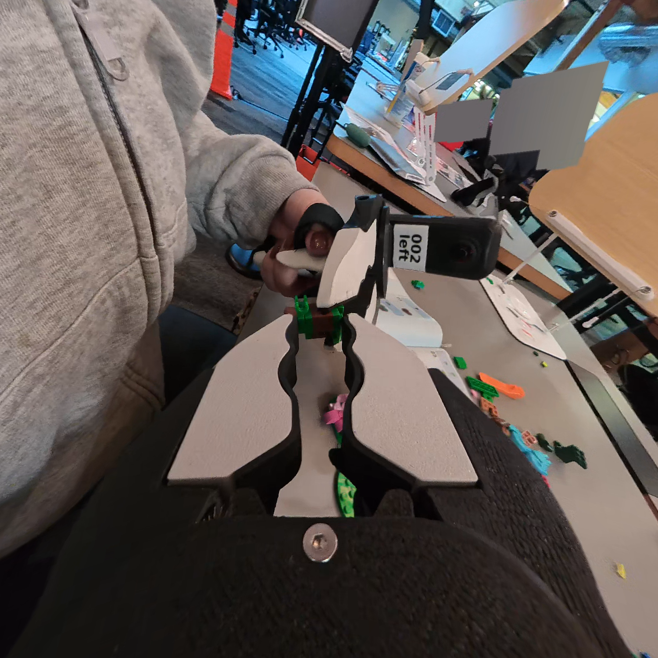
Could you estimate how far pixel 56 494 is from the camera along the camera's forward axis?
0.557 ft

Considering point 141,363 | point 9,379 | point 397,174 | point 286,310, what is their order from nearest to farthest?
point 9,379 < point 286,310 < point 141,363 < point 397,174

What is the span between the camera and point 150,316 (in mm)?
170

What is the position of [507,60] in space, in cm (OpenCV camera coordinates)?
(299.7, -451.8, 518.0)

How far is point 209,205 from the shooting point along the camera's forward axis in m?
0.25

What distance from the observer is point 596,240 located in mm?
530

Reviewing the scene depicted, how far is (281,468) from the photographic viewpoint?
2.74 inches

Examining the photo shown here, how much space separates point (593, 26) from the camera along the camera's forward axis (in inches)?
173.67

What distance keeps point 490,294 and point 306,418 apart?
537 millimetres

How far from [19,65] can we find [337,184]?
581mm

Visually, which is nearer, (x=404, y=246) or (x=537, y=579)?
(x=537, y=579)

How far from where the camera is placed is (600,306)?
7.198ft

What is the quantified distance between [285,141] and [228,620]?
1.62 metres

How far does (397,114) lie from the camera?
1.16 m

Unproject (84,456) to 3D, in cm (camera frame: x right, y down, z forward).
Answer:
(-15.3, 8.0, 17.9)

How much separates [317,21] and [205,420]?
48.25 inches

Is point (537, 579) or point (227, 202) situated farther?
point (227, 202)

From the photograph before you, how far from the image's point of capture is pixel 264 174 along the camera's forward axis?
0.789 ft

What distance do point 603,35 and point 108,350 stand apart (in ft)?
25.34

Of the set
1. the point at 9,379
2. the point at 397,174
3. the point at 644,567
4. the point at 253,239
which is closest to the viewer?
the point at 9,379

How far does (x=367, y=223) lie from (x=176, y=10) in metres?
0.15

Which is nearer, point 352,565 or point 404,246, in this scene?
point 352,565

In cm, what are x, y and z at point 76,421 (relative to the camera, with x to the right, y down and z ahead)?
(-13.8, 5.0, 15.7)
